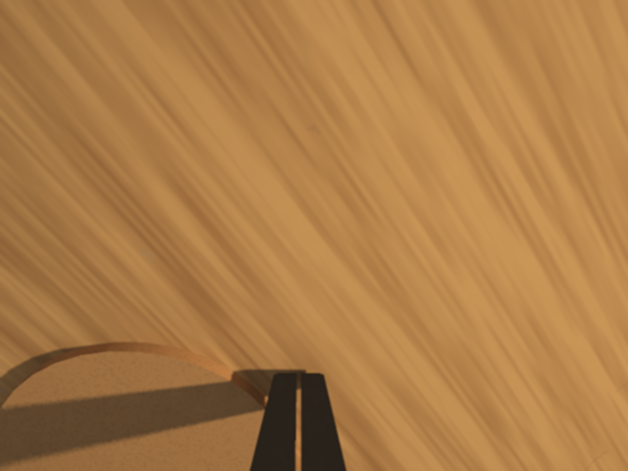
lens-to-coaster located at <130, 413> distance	11.1 centimetres
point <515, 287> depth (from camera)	10.2 centimetres
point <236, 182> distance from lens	9.2 centimetres
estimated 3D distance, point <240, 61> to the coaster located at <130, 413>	9.5 centimetres
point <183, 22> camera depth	8.0 centimetres
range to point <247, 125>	8.7 centimetres
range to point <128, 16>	8.0 centimetres
